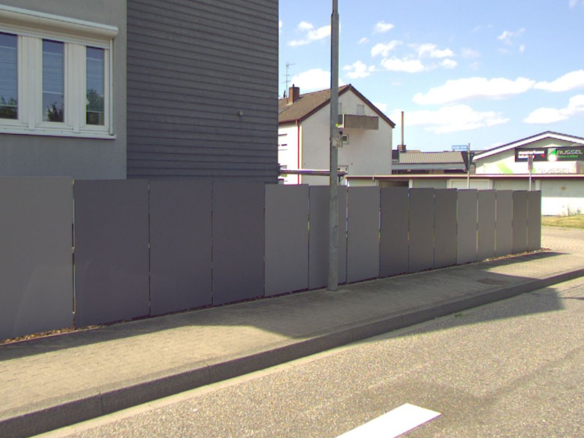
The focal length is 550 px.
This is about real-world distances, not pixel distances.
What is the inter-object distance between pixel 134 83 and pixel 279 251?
12.7 feet

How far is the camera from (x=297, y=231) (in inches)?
300

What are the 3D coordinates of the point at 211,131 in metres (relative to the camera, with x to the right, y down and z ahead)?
(-1.51, -1.59, 10.21)

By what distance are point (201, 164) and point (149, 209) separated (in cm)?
446

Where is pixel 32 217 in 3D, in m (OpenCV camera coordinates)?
(-2.37, 0.00, 4.75)

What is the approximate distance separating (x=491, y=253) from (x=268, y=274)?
22.2 ft

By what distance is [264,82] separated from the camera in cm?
1119

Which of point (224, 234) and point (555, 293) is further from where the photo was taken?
point (555, 293)

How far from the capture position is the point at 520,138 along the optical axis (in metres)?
51.9

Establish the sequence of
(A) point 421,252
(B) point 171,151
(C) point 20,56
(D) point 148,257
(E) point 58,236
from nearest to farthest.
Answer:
(E) point 58,236, (D) point 148,257, (C) point 20,56, (B) point 171,151, (A) point 421,252

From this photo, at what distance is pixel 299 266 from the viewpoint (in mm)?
7691

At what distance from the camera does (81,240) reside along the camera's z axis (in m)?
5.14

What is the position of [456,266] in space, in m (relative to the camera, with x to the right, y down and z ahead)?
(2.93, 0.83, 10.85)

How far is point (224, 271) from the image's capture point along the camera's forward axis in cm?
661

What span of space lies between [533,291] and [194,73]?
6.56 meters

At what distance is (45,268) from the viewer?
4.85 metres

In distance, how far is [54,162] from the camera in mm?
6730

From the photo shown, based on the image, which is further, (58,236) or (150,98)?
(150,98)

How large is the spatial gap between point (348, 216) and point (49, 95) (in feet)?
16.1

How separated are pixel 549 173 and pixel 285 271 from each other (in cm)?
3391

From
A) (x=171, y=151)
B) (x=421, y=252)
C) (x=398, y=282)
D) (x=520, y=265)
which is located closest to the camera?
(x=398, y=282)

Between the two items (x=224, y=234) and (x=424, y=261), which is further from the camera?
(x=424, y=261)

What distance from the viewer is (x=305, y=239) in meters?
7.76
